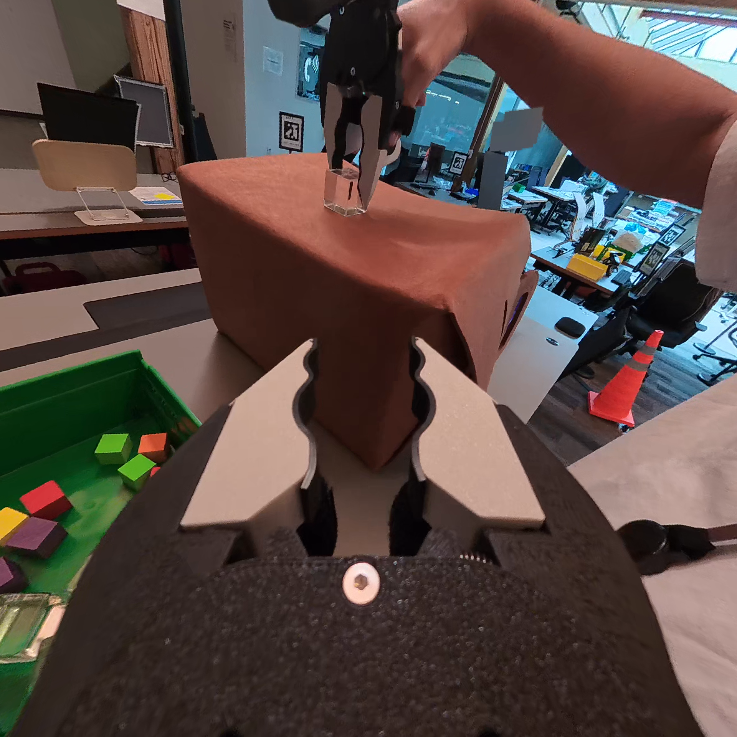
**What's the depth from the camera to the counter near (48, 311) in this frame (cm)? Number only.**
52.2

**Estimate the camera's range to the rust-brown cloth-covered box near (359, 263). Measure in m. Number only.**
0.274

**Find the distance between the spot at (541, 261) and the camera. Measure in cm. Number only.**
286.6

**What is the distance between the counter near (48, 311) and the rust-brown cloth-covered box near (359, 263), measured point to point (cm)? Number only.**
58.8

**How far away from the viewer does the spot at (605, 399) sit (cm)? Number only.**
238.3

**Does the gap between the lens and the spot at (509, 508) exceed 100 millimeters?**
nope

